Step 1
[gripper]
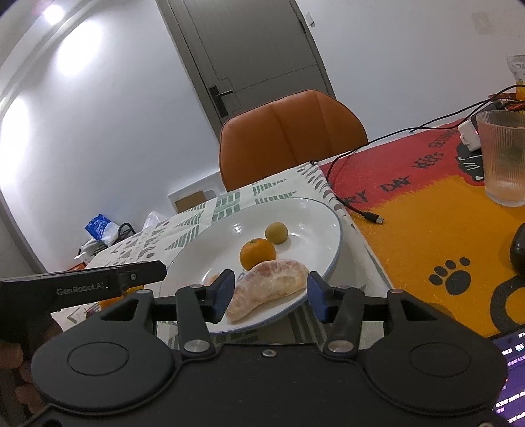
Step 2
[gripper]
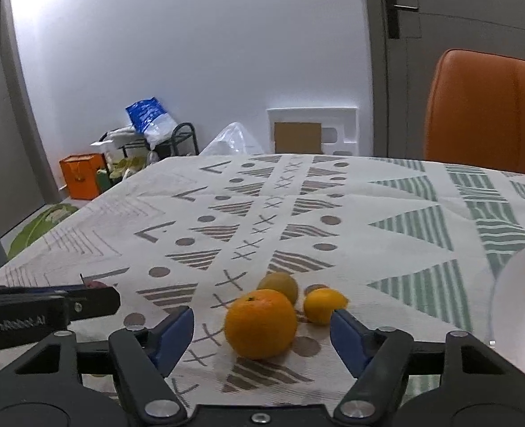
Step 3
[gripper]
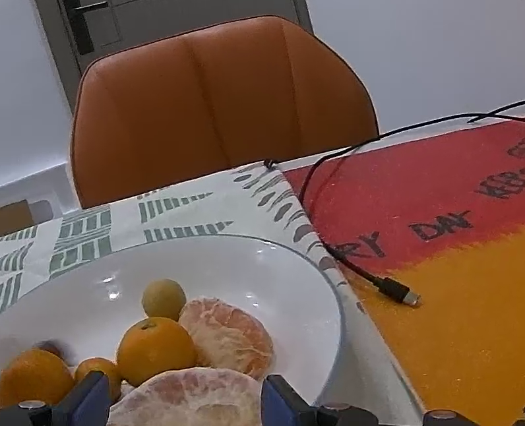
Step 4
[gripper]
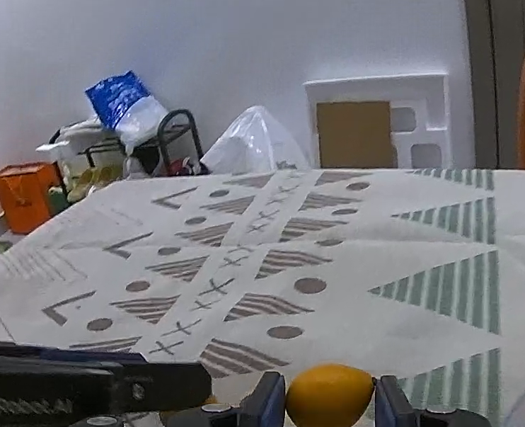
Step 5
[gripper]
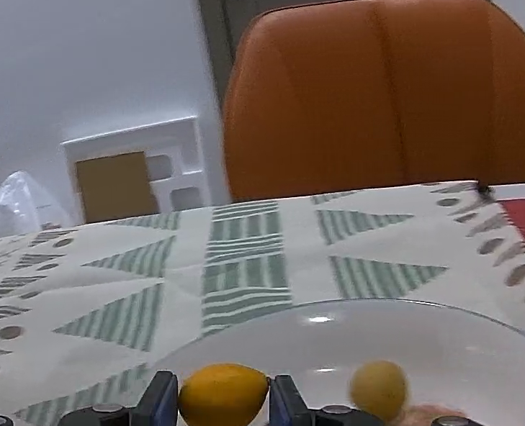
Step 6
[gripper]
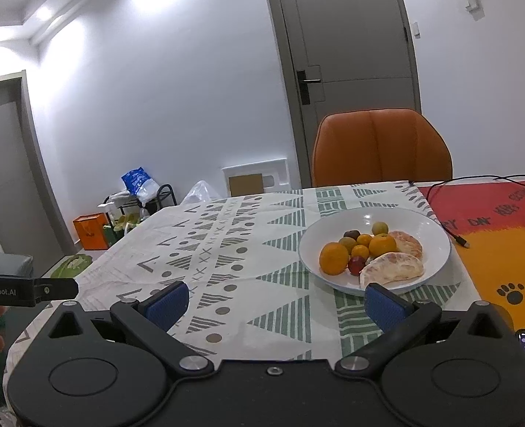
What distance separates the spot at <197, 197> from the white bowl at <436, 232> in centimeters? 170
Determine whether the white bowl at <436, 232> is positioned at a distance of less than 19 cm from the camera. no
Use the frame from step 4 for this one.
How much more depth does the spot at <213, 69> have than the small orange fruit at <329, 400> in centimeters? 174
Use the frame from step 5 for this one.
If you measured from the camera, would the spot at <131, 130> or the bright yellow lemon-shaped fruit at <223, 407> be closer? bright yellow lemon-shaped fruit at <223, 407>
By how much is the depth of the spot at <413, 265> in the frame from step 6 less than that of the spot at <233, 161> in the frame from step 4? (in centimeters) 141
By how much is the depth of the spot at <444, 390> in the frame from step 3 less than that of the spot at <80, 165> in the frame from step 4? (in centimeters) 194
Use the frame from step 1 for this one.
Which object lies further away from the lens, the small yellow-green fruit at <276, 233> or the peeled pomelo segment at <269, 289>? small yellow-green fruit
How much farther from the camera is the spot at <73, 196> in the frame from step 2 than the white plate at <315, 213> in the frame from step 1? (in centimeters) 211
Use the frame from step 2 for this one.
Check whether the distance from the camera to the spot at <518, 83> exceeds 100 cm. no
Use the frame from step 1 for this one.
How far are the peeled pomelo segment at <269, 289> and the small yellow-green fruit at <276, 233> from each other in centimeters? 9
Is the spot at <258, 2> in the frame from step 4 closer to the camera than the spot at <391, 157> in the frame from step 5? no
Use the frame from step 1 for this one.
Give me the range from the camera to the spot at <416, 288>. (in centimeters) 18
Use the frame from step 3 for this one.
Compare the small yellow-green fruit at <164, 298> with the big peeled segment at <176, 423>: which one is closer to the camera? big peeled segment
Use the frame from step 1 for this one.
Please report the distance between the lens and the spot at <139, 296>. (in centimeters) 8
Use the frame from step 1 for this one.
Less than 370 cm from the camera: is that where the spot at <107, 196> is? yes
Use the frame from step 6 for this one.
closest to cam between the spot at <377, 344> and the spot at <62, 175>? spot at <377, 344>
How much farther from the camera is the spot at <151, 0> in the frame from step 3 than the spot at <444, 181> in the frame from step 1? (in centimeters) 127
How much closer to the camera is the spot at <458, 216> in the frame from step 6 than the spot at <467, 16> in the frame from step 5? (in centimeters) 27
